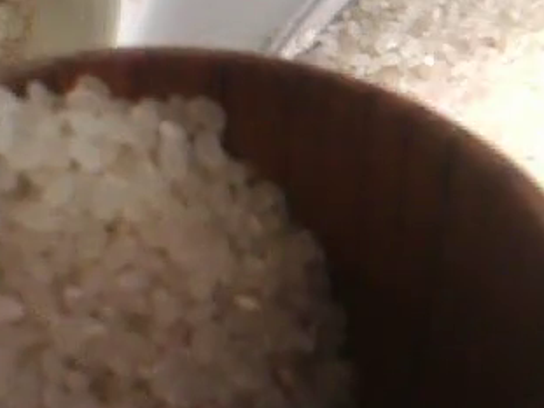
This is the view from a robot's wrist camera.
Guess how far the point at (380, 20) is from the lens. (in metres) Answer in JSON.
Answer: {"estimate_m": 0.193}
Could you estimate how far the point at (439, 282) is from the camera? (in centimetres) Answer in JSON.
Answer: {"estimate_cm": 10.4}
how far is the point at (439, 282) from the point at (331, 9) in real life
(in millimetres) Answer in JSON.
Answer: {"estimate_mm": 98}
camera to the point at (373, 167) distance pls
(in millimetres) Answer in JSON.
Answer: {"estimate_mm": 106}
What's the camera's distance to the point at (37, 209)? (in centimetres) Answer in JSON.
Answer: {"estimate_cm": 9.1}
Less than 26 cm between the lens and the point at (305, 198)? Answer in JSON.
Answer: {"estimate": true}
